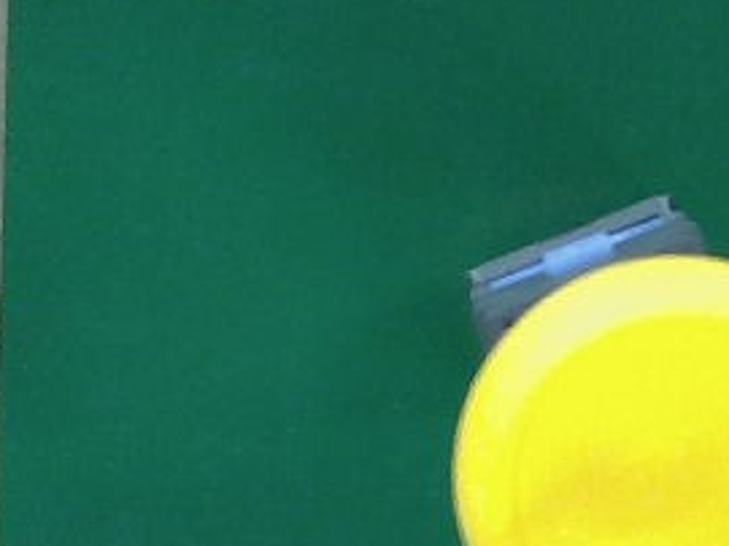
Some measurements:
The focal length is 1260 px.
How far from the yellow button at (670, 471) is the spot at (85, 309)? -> About 8.8 centimeters
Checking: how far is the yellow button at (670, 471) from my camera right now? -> About 13.6 centimeters
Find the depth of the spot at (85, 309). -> About 18.2 centimeters
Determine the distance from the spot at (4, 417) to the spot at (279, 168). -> About 5.2 centimeters
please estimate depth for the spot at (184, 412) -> About 18.3 centimeters
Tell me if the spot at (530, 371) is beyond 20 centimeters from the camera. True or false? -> False
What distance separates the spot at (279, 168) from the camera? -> About 17.7 centimeters
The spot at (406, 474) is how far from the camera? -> About 18.1 centimeters
